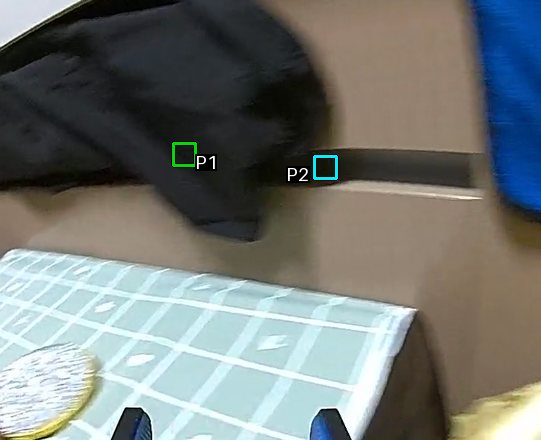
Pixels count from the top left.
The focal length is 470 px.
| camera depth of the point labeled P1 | 0.365 metres |
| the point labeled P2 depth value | 0.343 metres |
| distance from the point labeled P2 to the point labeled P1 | 0.111 metres |
